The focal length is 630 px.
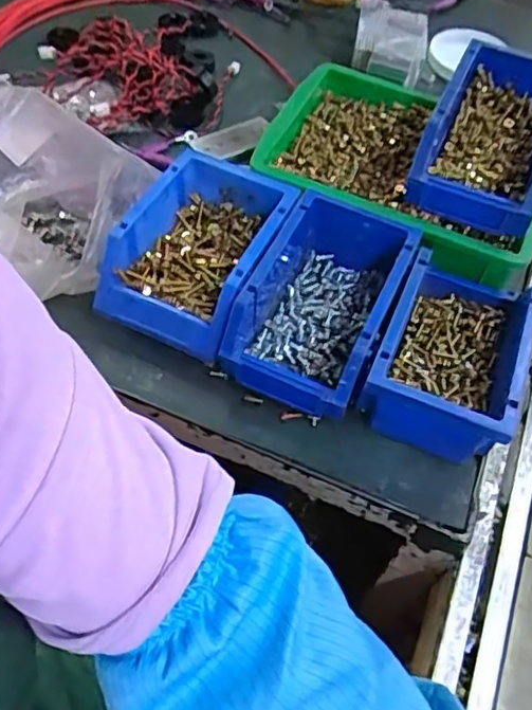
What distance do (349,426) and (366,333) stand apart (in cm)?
8.2

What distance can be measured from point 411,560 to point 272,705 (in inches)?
10.11

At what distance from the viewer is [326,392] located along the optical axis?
1.463 feet

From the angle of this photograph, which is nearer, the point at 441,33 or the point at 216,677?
the point at 216,677

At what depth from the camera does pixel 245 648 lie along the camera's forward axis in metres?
0.265

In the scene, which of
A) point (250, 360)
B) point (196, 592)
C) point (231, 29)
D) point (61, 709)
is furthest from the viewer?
point (231, 29)

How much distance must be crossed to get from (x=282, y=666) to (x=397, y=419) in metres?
0.226

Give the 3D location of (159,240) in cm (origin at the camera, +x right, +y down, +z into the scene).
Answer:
(-8.8, -9.4, 52.4)

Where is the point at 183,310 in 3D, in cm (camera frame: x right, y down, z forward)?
(-6.3, -3.4, 48.1)

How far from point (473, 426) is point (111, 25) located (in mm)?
573

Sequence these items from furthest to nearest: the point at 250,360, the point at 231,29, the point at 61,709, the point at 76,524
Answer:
the point at 231,29
the point at 250,360
the point at 61,709
the point at 76,524

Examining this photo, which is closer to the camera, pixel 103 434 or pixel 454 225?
pixel 103 434

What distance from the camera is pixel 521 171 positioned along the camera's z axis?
0.521m

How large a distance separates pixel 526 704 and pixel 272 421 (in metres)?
0.251

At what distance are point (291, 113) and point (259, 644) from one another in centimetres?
49.2

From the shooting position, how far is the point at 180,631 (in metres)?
0.257

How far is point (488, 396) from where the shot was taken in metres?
0.455

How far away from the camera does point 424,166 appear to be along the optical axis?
50.3 cm

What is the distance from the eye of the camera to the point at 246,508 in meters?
0.294

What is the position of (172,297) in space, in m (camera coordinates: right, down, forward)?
(-0.072, -0.044, 0.493)

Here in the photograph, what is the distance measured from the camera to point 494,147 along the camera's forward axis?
547mm

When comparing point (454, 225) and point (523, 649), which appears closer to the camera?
point (523, 649)

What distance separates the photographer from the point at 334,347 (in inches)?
20.02
